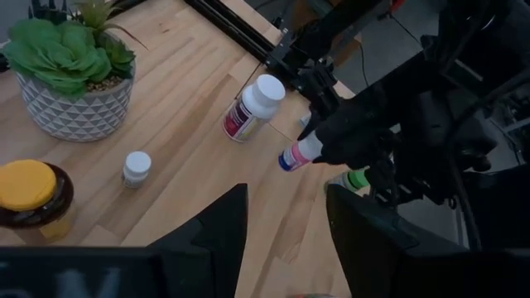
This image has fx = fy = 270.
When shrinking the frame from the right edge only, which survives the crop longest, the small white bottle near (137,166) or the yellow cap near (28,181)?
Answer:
the yellow cap
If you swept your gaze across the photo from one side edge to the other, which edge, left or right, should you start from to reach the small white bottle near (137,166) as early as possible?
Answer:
left
